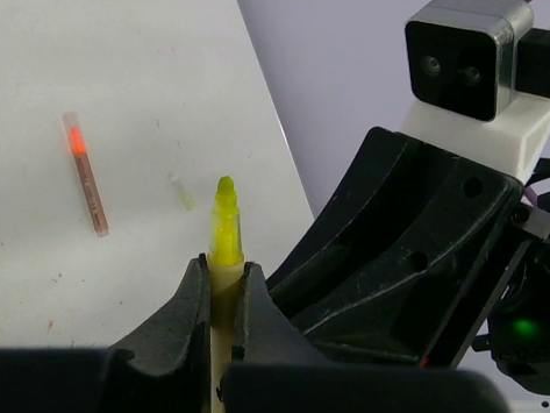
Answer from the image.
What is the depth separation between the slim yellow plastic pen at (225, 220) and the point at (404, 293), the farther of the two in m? About 0.050 metres.
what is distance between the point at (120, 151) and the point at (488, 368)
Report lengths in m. About 0.639 metres.
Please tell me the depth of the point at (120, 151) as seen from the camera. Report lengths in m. About 0.470 metres.
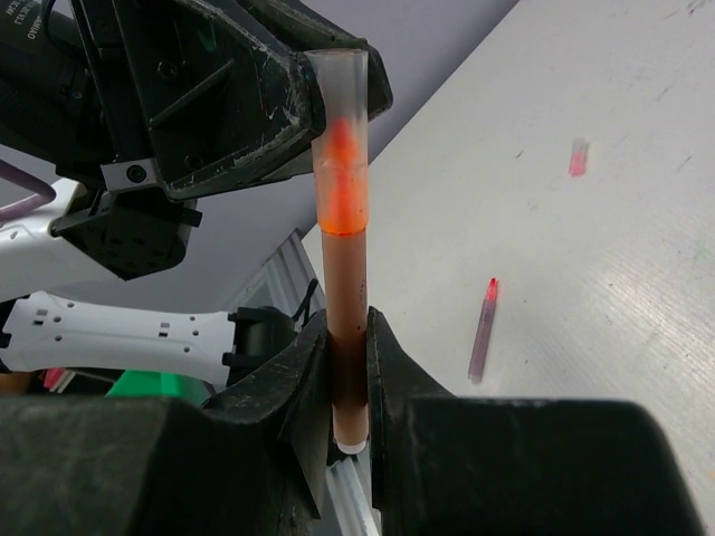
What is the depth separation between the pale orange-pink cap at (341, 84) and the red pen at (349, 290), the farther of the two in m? About 0.026 metres.
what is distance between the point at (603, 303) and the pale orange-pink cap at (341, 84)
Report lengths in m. About 0.361 metres.
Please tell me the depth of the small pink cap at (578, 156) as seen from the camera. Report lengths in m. About 0.449 metres.
